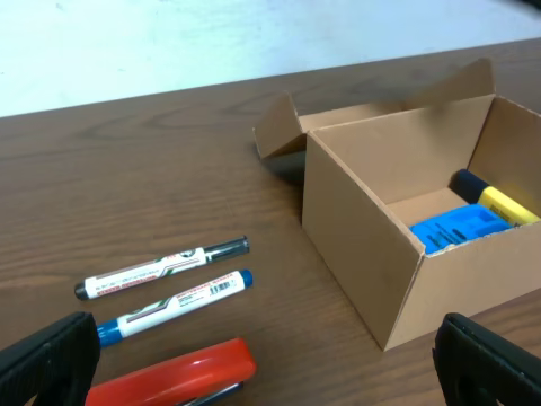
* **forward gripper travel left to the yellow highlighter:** 25.2 cm
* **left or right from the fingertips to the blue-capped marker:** left
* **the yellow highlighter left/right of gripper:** right
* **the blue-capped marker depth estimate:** 27.7 cm
